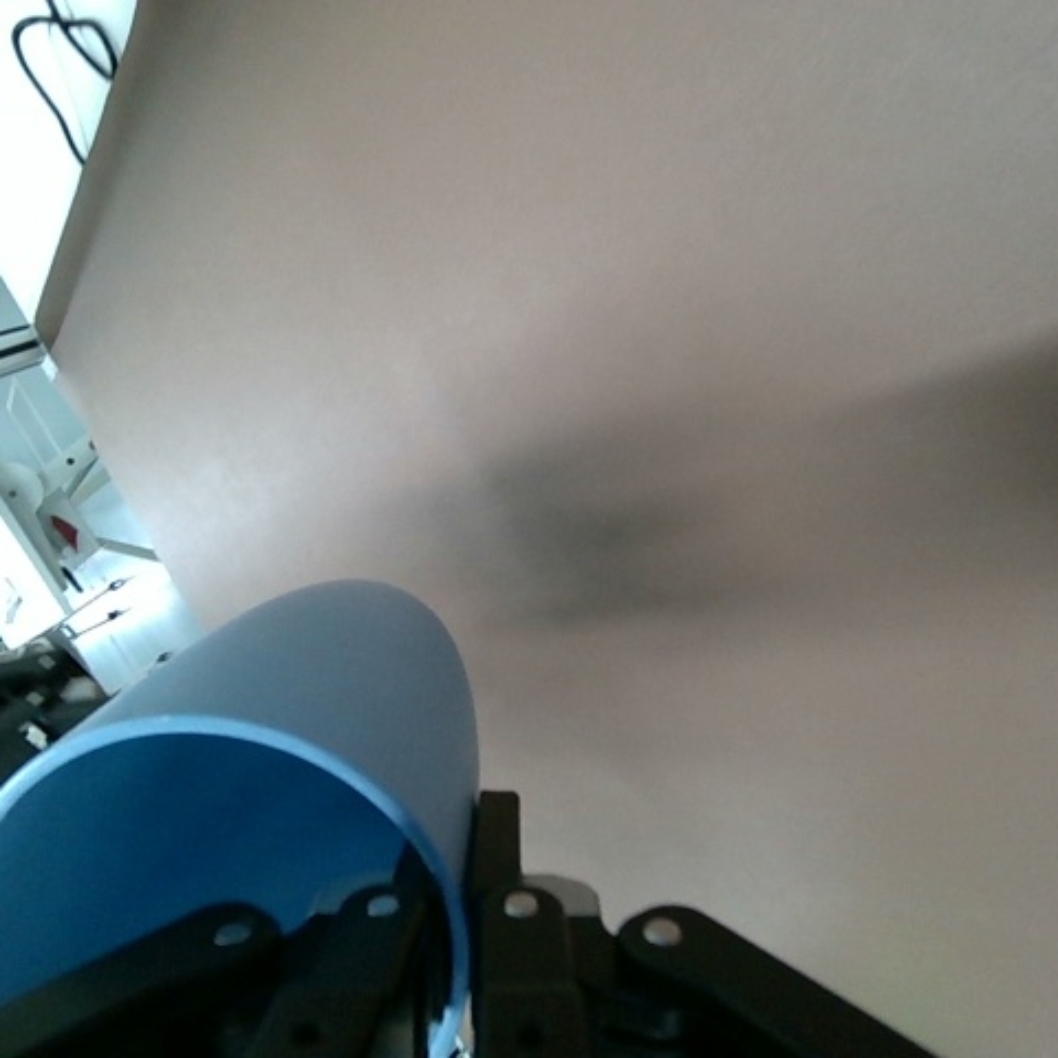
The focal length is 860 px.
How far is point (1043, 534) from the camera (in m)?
0.31
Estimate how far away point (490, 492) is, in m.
0.54
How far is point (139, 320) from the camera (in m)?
0.82
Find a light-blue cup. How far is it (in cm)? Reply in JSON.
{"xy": [265, 772], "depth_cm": 20.5}
